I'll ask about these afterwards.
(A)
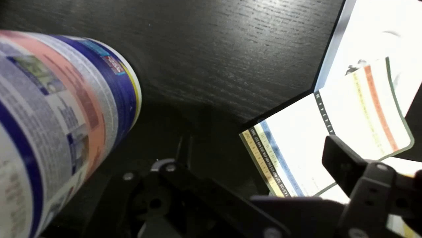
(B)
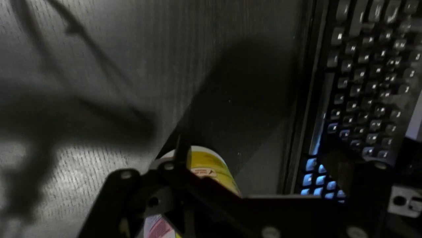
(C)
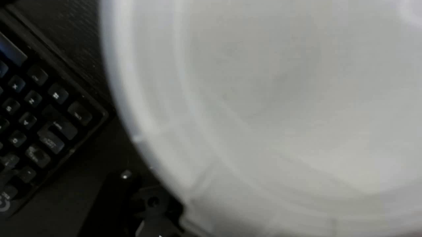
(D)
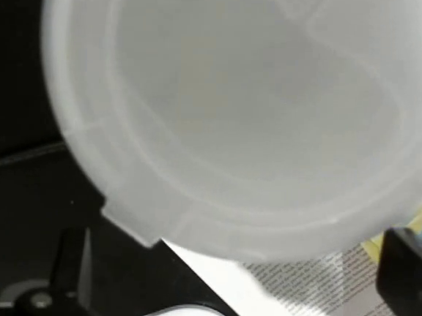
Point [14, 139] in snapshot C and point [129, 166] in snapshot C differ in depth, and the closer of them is point [14, 139] in snapshot C.
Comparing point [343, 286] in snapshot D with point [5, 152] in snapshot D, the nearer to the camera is point [5, 152] in snapshot D.
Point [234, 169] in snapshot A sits 27.0 centimetres from the camera.
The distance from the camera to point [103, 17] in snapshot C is 24.6 centimetres.
